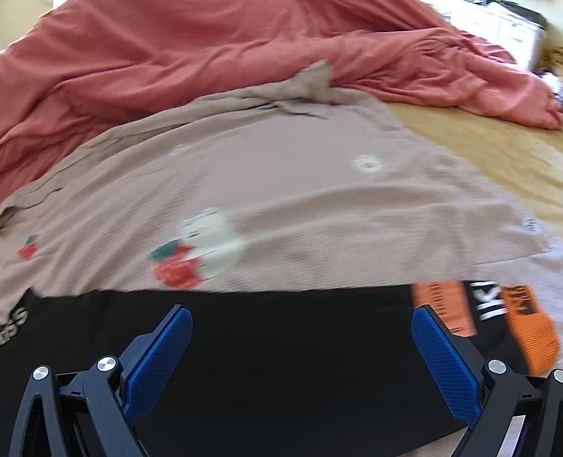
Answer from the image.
what depth is the surface at (x=176, y=138) at
Answer in centimetres. A rough figure will do. Say it as you would aloud. thirty-eight centimetres
Depth comparison between the surface at (x=279, y=218) and the surface at (x=252, y=356): which is farther? the surface at (x=279, y=218)
Need the farther of the surface at (x=373, y=323) and the surface at (x=158, y=291) from the camera. the surface at (x=158, y=291)
